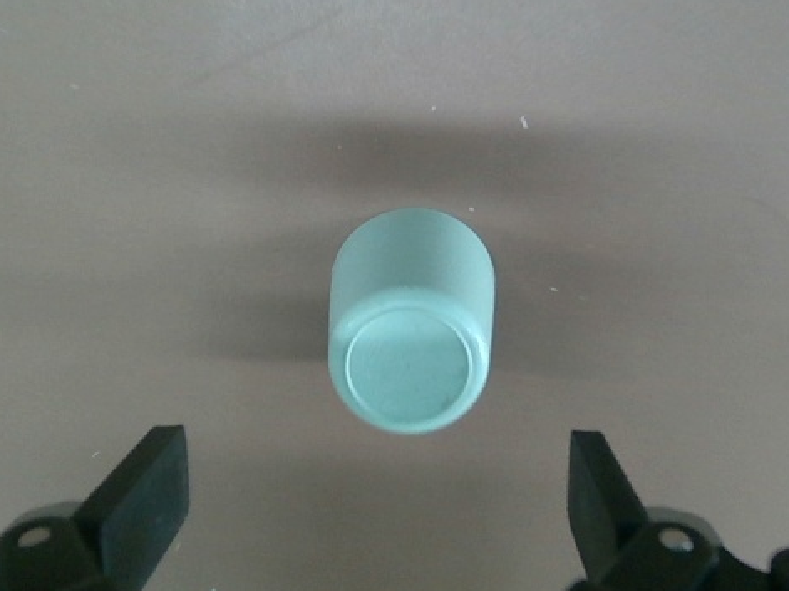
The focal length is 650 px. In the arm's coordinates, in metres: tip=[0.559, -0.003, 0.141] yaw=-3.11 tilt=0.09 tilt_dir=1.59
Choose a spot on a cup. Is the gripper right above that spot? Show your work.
Cup: at (412, 322)
Going straight down, the gripper lands at: (394, 350)
Offset right in the image ≈ 0.006 m
Offset up in the image ≈ 0.010 m
Image right, in the arm's axes = (cos(yaw), sin(yaw)) = (cos(-3.11), sin(-3.11)) = (-1.000, -0.032)
Image up, in the arm's axes = (-sin(yaw), cos(yaw)) = (0.032, -1.000)
Move = offset right * image right + offset up * image up = 0.006 * (-1.000, -0.032) + 0.010 * (0.032, -1.000) = (-0.006, -0.010) m
New position = tip + move = (0.559, -0.003) + (-0.006, -0.010) = (0.553, -0.013) m
Length of the move = sqrt((-0.006)^2 + (-0.010)^2) = 0.012 m
Lined up (within 0.02 m)? 0.012 < 0.02, so yes
